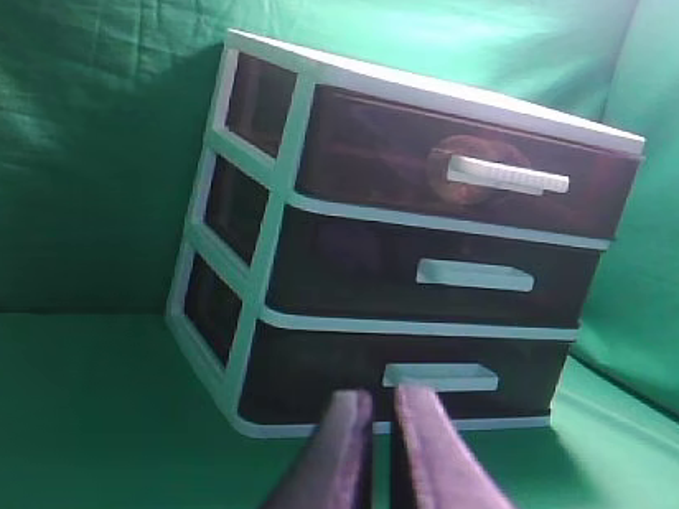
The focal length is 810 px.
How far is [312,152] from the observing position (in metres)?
0.591

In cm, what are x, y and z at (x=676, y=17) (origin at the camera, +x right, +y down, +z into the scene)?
(38.5, -27.1, 91.1)

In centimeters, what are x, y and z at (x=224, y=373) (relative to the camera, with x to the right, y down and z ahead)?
(-9.5, 9.8, 68.1)

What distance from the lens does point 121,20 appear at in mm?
697

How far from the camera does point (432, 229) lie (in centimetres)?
66.0

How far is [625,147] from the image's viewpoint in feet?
2.314

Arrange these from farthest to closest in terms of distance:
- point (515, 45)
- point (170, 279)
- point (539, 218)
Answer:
point (515, 45) > point (170, 279) > point (539, 218)

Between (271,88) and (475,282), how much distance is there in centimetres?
23.7

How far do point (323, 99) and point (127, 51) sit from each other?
0.736 ft

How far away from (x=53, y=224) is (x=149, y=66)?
16.3 centimetres

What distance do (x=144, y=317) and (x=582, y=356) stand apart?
0.543 meters

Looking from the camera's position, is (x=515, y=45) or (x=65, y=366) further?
(x=515, y=45)

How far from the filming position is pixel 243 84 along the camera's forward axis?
703 millimetres

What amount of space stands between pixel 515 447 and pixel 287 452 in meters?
0.223

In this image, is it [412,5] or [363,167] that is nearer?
[363,167]

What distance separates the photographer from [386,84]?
593mm

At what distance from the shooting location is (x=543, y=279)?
0.727 meters

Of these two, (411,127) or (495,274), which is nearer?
(411,127)

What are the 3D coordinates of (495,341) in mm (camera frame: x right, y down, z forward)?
(142, 80, 736)

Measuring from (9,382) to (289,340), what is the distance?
8.25 inches

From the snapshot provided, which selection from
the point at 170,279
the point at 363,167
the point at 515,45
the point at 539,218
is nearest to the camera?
the point at 363,167

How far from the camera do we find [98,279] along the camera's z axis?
76.6 cm

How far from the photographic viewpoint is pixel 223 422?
64.8 cm
